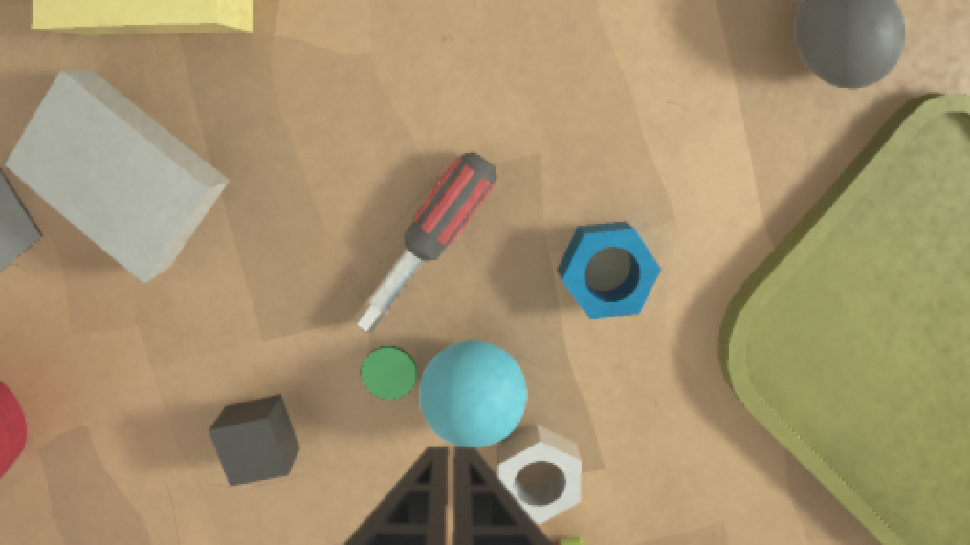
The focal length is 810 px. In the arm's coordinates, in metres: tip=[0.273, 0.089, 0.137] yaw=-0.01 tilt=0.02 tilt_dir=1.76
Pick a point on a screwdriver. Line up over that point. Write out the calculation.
Screwdriver: at (431, 230)
Spot straight below the gripper: (456, 243)
Offset right in the image ≈ -0.009 m
Offset up in the image ≈ 0.007 m
Image right, in the arm's axes = (cos(yaw), sin(yaw)) = (cos(-0.01), sin(-0.01)) = (1.000, -0.010)
Image up, in the arm's axes = (-sin(yaw), cos(yaw)) = (0.010, 1.000)
Move = offset right × image right + offset up × image up = -0.009 × (1.000, -0.010) + 0.007 × (0.010, 1.000) = (-0.009, 0.007) m
New position = tip + move = (0.273, 0.089) + (-0.009, 0.007) = (0.264, 0.096) m
Distance to move = √((-0.009)² + 0.007²) = 0.011 m
Lined up before the move (within 0.02 m)? 0.011 < 0.02, so yes
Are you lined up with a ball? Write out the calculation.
Ball: at (473, 394)
Spot straight below the gripper: (456, 243)
Offset right in the image ≈ 0.006 m
Offset up in the image ≈ -0.046 m
Image right, in the arm's axes = (cos(yaw), sin(yaw)) = (cos(-0.01), sin(-0.01)) = (1.000, -0.010)
Image up, in the arm's axes = (-sin(yaw), cos(yaw)) = (0.010, 1.000)
Move = offset right × image right + offset up × image up = 0.006 × (1.000, -0.010) + (-0.046) × (0.010, 1.000) = (0.006, -0.046) m
New position = tip + move = (0.273, 0.089) + (0.006, -0.046) = (0.279, 0.043) m
Distance to move = √(0.006² + (-0.046)²) = 0.046 m
Lined up (within 0.02 m)? 0.046 ≥ 0.02, so no
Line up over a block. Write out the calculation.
Block: at (115, 173)
Spot straight below the gripper: (456, 243)
Offset right in the image ≈ -0.123 m
Offset up in the image ≈ 0.028 m
Image right, in the arm's axes = (cos(yaw), sin(yaw)) = (cos(-0.01), sin(-0.01)) = (1.000, -0.010)
Image up, in the arm's axes = (-sin(yaw), cos(yaw)) = (0.010, 1.000)
Move = offset right × image right + offset up × image up = -0.123 × (1.000, -0.010) + 0.028 × (0.010, 1.000) = (-0.123, 0.029) m
New position = tip + move = (0.273, 0.089) + (-0.123, 0.029) = (0.150, 0.118) m
Distance to move = √((-0.123)² + 0.029²) = 0.126 m
Lined up before the move (within 0.02 m)? 0.126 ≥ 0.02, so no
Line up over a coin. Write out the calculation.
Coin: at (389, 371)
Spot straight below the gripper: (456, 243)
Offset right in the image ≈ -0.025 m
Offset up in the image ≈ -0.051 m
Image right, in the arm's axes = (cos(yaw), sin(yaw)) = (cos(-0.01), sin(-0.01)) = (1.000, -0.010)
Image up, in the arm's axes = (-sin(yaw), cos(yaw)) = (0.010, 1.000)
Move = offset right × image right + offset up × image up = -0.025 × (1.000, -0.010) + (-0.051) × (0.010, 1.000) = (-0.026, -0.051) m
New position = tip + move = (0.273, 0.089) + (-0.026, -0.051) = (0.247, 0.038) m
Distance to move = √((-0.026)² + (-0.051)²) = 0.057 m
Lined up before the move (within 0.02 m)? 0.057 ≥ 0.02, so no
